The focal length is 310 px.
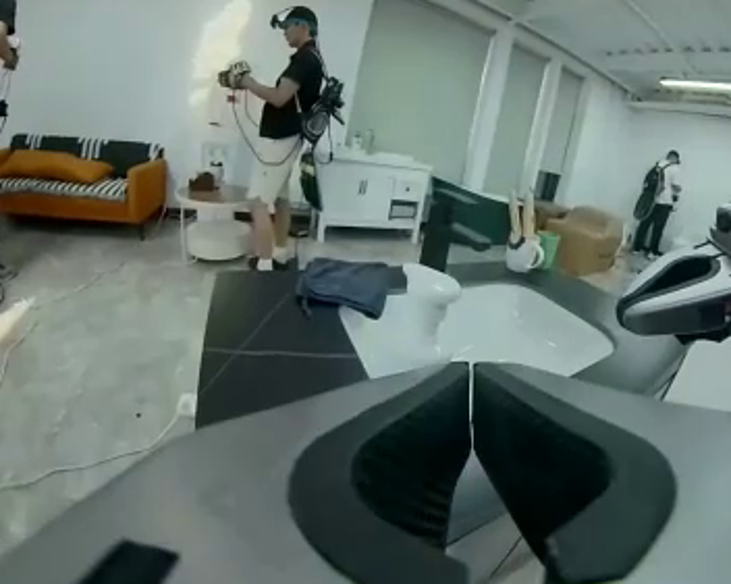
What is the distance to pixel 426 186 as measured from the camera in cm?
289.4

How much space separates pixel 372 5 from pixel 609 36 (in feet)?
9.33

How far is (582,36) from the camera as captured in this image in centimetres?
234.1

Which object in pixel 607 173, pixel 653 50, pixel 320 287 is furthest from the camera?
pixel 607 173

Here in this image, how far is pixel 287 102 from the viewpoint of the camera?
159.7 centimetres

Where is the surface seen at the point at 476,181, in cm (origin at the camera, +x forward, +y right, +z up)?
(342.4, 130.3, 130.7)

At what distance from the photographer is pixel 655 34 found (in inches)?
62.58

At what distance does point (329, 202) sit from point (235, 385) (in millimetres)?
2549

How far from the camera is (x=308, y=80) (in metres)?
1.52

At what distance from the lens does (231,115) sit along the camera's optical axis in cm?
237.5

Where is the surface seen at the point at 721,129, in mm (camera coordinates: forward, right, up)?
(1882, 4346, 1802)

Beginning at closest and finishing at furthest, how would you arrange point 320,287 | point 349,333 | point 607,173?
1. point 349,333
2. point 320,287
3. point 607,173

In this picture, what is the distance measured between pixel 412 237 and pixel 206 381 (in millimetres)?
2910

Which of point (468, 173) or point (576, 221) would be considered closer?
point (576, 221)

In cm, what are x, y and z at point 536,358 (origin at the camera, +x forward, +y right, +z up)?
(48.9, 28.2, -12.6)

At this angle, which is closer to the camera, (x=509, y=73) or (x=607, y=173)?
(x=509, y=73)

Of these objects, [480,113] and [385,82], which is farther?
[480,113]

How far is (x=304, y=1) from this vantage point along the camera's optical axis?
2090 millimetres

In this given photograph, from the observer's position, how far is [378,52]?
2.54 meters

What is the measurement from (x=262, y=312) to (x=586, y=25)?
421.0 centimetres

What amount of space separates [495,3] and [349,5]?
1616mm

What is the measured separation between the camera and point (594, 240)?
7.770ft

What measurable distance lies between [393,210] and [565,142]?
293.6cm
